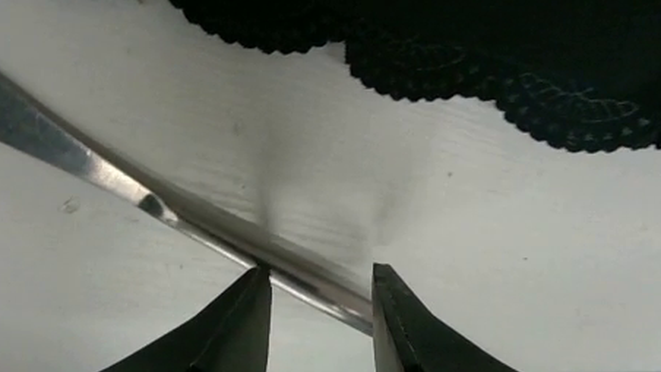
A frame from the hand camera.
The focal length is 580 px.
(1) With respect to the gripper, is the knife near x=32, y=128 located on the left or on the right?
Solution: left
